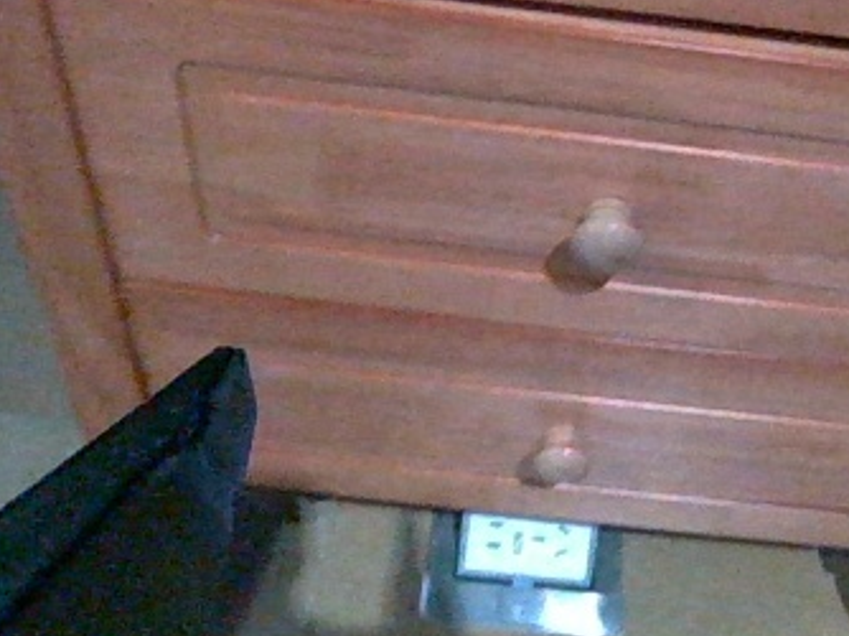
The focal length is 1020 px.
To tow the round knob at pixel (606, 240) closer to the centre of the photo, which side of it should the rope be tied to, left or right? Format: JSON
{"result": "left"}
Of the two upright gridlines in a rule-of-thirds overlay, which one, left or right, is more distant from the round knob? Format: JSON
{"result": "left"}
